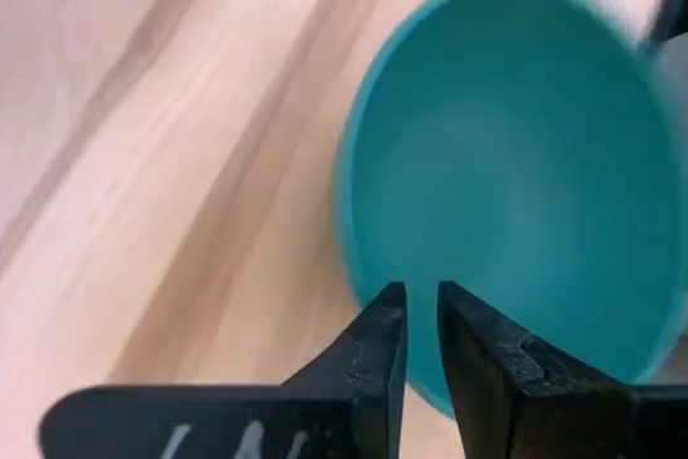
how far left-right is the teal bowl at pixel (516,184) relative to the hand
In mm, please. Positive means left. -49
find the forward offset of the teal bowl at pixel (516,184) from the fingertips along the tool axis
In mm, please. 87
